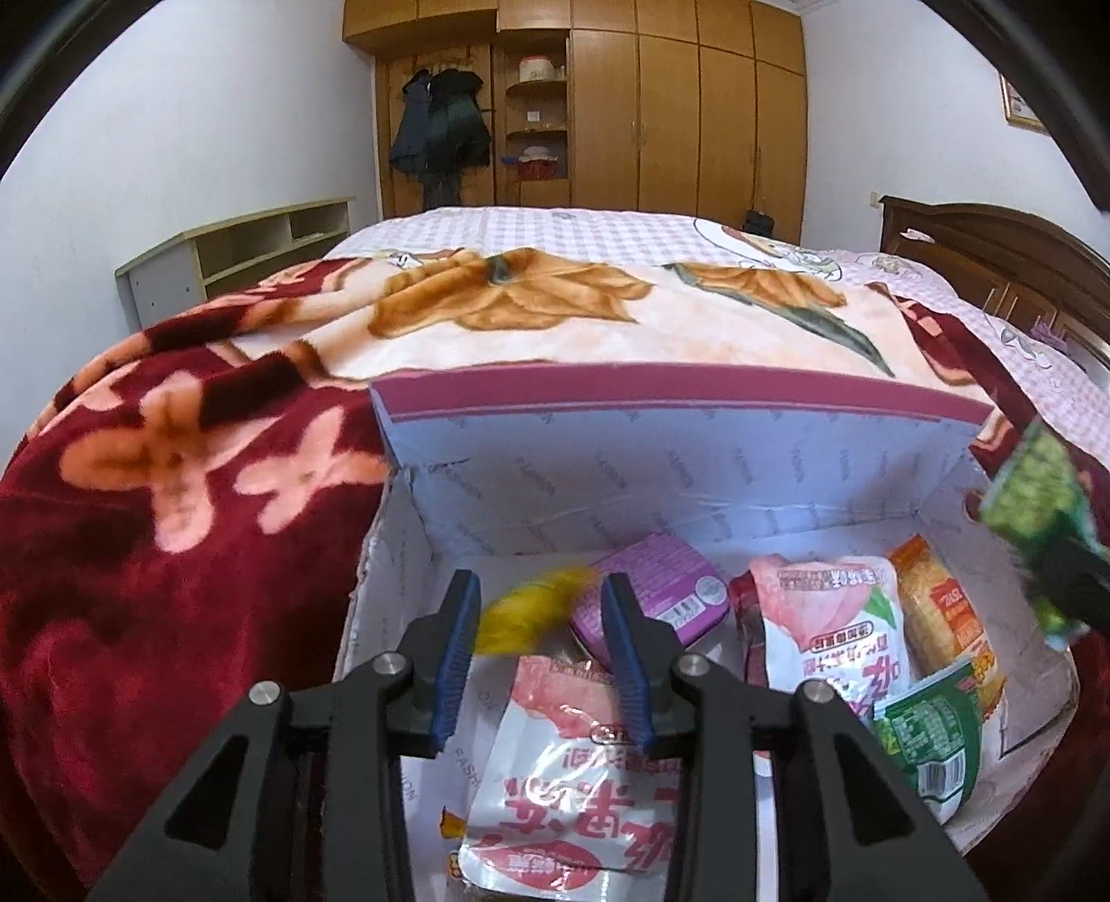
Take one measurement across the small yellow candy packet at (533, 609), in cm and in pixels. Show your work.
Actual size ≈ 2.0 cm
Endpoints: (518, 586), (548, 633)
Size in pixels = √((548 − 518)² + (633 − 586)²) = 56 px
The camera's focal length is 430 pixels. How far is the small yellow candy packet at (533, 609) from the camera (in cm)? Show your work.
Depth = focal length × actual size / size in pixels = 430 × 2.0 / 56 = 15.4 cm
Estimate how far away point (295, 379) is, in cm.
28.8
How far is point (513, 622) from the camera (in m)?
0.139
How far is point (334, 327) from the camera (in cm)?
33.0
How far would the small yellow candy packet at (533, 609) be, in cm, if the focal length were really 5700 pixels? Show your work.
Depth = focal length × actual size / size in pixels = 5700 × 2.0 / 56 = 203.6 cm
